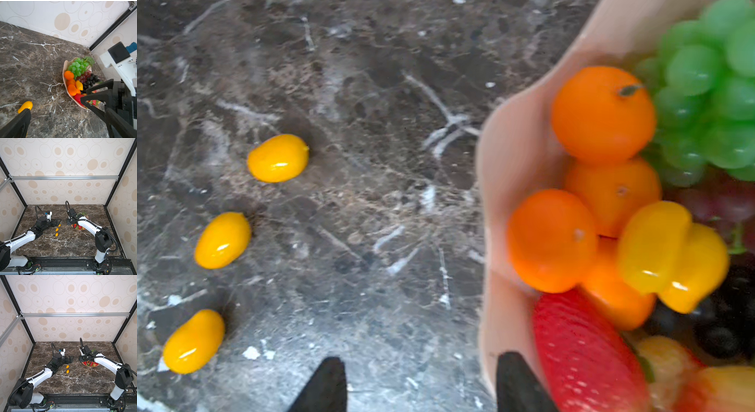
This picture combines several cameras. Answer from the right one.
Measure how far the bowl located at [517, 136] sits above or below the gripper's centerline in the wrist view. Use a full sentence.
Answer:
In the wrist camera image, the vertical offset of the bowl located at [517, 136] from the gripper's pointing line is 2.2 cm up.
How far ahead, along the approach direction, is the bowl located at [517, 136] from the gripper fingers? Use a full sentence.
Answer:
In the gripper's forward direction, the gap from the tips to the bowl located at [517, 136] measures 9.6 cm.
Operator question: is the bowl located at [517, 136] to the gripper's left in this view? (yes/no)
Answer:
No
